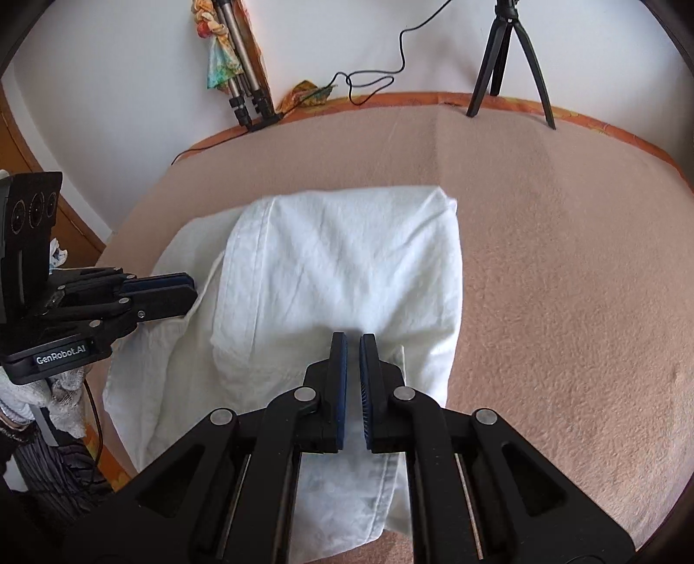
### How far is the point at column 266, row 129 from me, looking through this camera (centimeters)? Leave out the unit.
39.8

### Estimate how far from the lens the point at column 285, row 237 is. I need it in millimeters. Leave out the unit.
137

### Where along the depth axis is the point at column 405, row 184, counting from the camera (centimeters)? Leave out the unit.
21.9

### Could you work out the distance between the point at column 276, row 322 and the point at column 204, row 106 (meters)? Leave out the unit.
0.614

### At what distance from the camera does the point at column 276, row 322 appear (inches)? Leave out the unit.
5.0

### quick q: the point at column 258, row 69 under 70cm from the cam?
yes

